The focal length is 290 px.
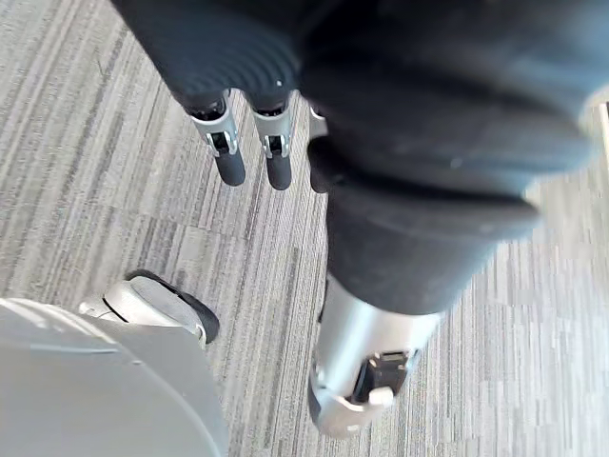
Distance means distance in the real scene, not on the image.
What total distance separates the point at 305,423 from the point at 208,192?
0.56m

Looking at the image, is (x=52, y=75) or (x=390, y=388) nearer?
(x=390, y=388)

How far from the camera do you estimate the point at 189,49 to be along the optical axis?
0.06 m

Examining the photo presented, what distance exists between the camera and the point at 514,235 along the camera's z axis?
0.223 feet

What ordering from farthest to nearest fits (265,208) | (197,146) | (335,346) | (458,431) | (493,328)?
(493,328), (458,431), (265,208), (197,146), (335,346)

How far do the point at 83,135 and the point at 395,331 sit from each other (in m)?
0.60

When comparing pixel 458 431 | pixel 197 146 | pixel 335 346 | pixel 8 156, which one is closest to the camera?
pixel 335 346

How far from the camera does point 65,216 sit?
18.64 inches

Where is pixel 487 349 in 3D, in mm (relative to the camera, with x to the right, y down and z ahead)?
(675, 437, 1127)

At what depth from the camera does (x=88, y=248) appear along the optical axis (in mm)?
486

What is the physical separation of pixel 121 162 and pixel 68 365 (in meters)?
0.45

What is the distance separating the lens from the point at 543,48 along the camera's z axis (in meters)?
0.04

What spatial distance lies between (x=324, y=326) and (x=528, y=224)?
11.9 centimetres

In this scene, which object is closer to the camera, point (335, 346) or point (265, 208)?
point (335, 346)

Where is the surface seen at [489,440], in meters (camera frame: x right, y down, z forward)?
(0.645, 0.744, 1.061)

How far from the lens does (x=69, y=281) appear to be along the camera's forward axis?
46.8 cm

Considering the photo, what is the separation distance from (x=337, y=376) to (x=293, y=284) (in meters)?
0.51

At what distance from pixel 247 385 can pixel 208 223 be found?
344 millimetres

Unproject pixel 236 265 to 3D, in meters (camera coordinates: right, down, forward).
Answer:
(-0.163, 0.059, 0.613)

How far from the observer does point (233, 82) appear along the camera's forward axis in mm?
72

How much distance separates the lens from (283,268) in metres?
0.67

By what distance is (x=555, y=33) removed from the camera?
44mm
